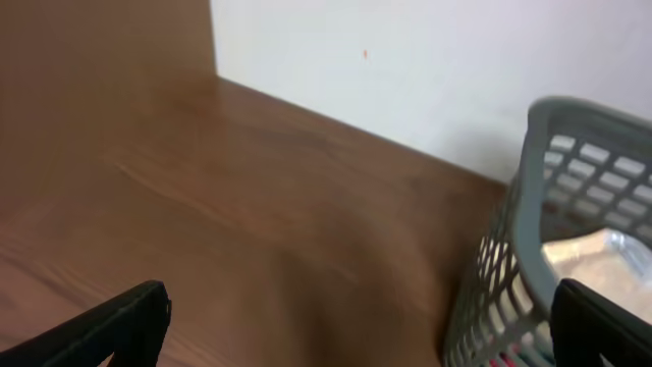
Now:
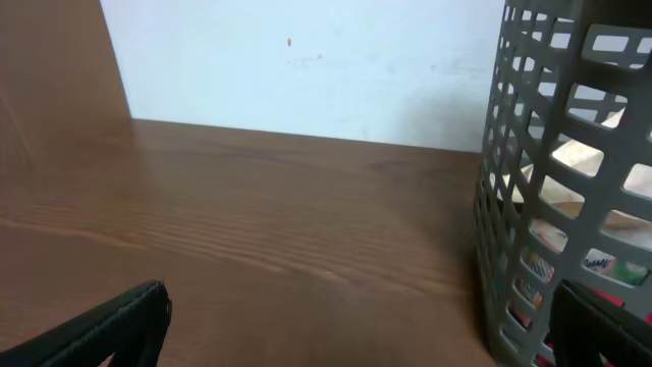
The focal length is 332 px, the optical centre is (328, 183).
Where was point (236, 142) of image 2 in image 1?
[302, 125]
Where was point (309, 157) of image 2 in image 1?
[358, 157]
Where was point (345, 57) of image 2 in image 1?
[411, 79]
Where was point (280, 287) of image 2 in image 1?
[318, 280]
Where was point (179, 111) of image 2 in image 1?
[258, 81]
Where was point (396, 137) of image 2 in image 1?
[437, 149]
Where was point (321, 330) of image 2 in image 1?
[338, 318]
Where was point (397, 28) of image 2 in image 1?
[465, 68]
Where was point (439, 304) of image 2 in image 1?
[419, 319]
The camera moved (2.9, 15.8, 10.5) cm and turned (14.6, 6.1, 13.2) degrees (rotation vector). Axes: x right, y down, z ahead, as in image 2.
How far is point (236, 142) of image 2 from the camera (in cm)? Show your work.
In image 1: (302, 125)
Lens distortion: small
With the camera's turn undone = (302, 125) rotated by (-14.6, -6.1, -13.2) degrees = (264, 221)
Shift in y = 221 - 142 = 79 px
Pixels from centre = 221 - 183 = 38 px
Depth = (focal length * move down - pixels from centre * move ahead) / shift = (332 * 15.8 - 38 * 10.5) / 79 = (5245.6 - 399) / 79 = 4846.6 / 79 = 61.3 cm
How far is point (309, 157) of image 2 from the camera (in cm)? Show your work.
In image 1: (358, 157)
Lens distortion: small
With the camera's turn undone = (358, 157) rotated by (-14.6, -6.1, -13.2) degrees = (326, 239)
Shift in y = 239 - 157 = 82 px
Pixels from centre = 239 - 183 = 56 px
Depth = (focal length * move down - pixels from centre * move ahead) / shift = (332 * 15.8 - 56 * 10.5) / 82 = (5245.6 - 588) / 82 = 4657.6 / 82 = 56.8 cm
